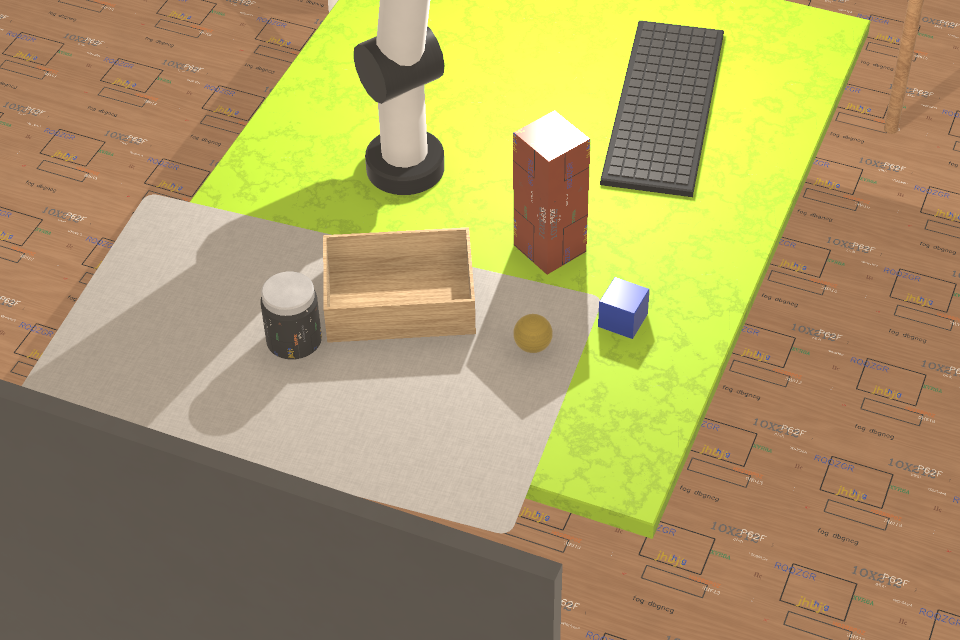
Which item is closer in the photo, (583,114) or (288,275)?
(288,275)

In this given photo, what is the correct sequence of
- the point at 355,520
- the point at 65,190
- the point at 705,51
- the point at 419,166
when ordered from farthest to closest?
1. the point at 65,190
2. the point at 705,51
3. the point at 419,166
4. the point at 355,520

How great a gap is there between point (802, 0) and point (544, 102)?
1.397 metres

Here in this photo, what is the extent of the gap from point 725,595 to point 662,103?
0.795 metres

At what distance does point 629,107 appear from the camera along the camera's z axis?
8.826 ft

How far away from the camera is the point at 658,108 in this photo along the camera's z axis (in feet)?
8.818

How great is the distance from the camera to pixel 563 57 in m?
2.794

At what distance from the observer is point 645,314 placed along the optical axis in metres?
2.429

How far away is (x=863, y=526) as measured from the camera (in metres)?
3.023

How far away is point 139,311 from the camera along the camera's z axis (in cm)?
245.8

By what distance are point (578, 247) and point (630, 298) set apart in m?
0.141

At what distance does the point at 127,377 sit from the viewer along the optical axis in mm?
2381

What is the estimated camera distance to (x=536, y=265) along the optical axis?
2.502 metres

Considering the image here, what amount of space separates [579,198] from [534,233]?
0.260 feet

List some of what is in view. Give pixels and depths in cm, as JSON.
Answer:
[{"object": "jar", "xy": [290, 315], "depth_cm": 233.5}, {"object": "keyboard", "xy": [663, 109], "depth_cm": 269.1}]

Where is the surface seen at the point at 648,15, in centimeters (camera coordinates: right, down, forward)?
(25.8, -46.7, 285.8)

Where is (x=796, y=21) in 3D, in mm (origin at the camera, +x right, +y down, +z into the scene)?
(483, -455, 2843)
